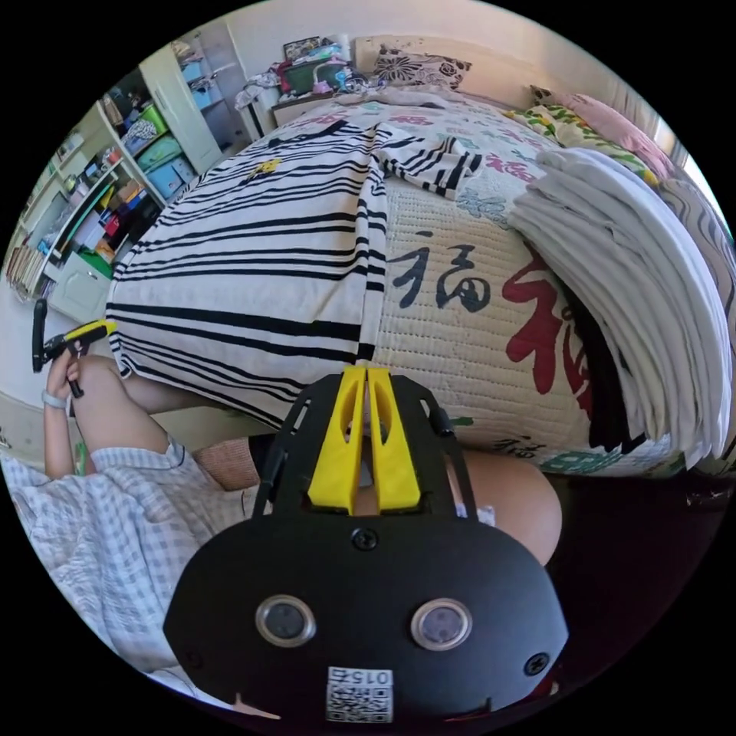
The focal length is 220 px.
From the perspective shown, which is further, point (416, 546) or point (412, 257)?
point (412, 257)

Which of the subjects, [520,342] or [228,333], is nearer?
[520,342]

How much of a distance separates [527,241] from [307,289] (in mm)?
270

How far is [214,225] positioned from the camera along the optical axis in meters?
0.25

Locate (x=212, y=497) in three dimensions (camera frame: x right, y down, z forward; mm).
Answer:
(-238, 194, 252)

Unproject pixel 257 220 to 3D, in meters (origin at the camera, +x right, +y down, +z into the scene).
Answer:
(-0.153, -0.215, 0.237)

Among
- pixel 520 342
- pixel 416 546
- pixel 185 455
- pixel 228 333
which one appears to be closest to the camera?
pixel 416 546

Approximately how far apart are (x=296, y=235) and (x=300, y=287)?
3.36 inches

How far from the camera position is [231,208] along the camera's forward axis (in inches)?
10.25

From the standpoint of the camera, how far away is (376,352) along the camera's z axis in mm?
183

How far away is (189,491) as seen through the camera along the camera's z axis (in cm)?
24.8

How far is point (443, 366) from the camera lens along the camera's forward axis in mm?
176

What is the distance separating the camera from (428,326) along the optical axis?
17.6 centimetres

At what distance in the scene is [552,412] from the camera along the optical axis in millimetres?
160

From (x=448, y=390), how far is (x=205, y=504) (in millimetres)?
364

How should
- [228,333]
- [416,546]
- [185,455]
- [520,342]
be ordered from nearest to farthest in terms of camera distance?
[416,546] < [520,342] < [228,333] < [185,455]

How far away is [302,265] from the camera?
19.7cm

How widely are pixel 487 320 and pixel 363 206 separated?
0.19m

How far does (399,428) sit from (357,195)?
0.29 m

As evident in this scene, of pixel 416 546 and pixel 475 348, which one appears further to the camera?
pixel 475 348

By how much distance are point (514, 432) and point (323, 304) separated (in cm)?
22.8

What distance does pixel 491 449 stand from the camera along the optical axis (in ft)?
0.73

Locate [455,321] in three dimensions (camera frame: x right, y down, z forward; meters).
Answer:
(0.077, -0.044, 0.173)
